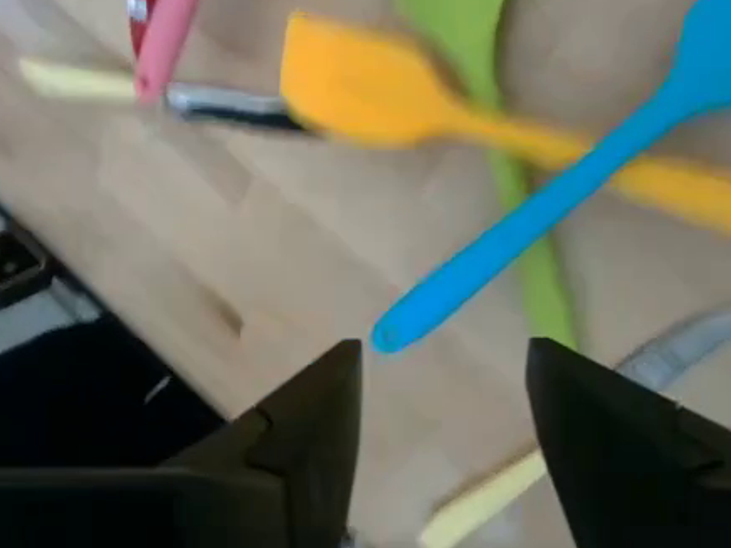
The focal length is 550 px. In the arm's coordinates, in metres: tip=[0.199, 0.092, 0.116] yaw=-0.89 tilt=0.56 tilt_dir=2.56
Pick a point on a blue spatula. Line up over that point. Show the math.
Blue spatula: at (641, 130)
Where the gripper would land: (560, 215)
Gap right in the image ≈ 0.015 m
Gap up in the image ≈ 0.024 m
Image right, in the arm's axes = (cos(yaw), sin(yaw)) = (cos(-0.89), sin(-0.89)) = (0.629, -0.777)
Image up, in the arm's axes = (-sin(yaw), cos(yaw)) = (0.777, 0.629)
Move = gap right × image right + gap up × image up = 0.015 × (0.629, -0.777) + 0.024 × (0.777, 0.629) = (0.028, 0.003) m
New position = tip + move = (0.199, 0.092) + (0.028, 0.003) = (0.227, 0.095) m
Length of the move = √(0.028² + 0.003²) = 0.028 m
Lined up before moving (within 0.02 m)? 0.028 ≥ 0.02, so no
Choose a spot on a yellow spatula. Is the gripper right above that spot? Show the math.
Yellow spatula: at (520, 137)
Where the gripper would land: (560, 215)
Gap right in the image ≈ -0.024 m
Gap up in the image ≈ 0.015 m
Image right, in the arm's axes = (cos(yaw), sin(yaw)) = (cos(-0.89), sin(-0.89)) = (0.629, -0.777)
Image up, in the arm's axes = (-sin(yaw), cos(yaw)) = (0.777, 0.629)
Move = gap right × image right + gap up × image up = -0.024 × (0.629, -0.777) + 0.015 × (0.777, 0.629) = (-0.003, 0.028) m
New position = tip + move = (0.199, 0.092) + (-0.003, 0.028) = (0.196, 0.120) m
Length of the move = √((-0.003)² + 0.028²) = 0.028 m
Lined up (within 0.02 m)? 0.028 ≥ 0.02, so no
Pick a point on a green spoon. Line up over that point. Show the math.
Green spoon: at (498, 162)
Where the gripper would land: (560, 215)
Gap right in the image ≈ -0.032 m
Gap up in the image ≈ 0.004 m
Image right, in the arm's axes = (cos(yaw), sin(yaw)) = (cos(-0.89), sin(-0.89)) = (0.629, -0.777)
Image up, in the arm's axes = (-sin(yaw), cos(yaw)) = (0.777, 0.629)
Move = gap right × image right + gap up × image up = -0.032 × (0.629, -0.777) + 0.004 × (0.777, 0.629) = (-0.017, 0.027) m
New position = tip + move = (0.199, 0.092) + (-0.017, 0.027) = (0.182, 0.119) m
Length of the move = √((-0.017)² + 0.027²) = 0.032 m
Lined up before moving (within 0.02 m)? 0.032 ≥ 0.02, so no
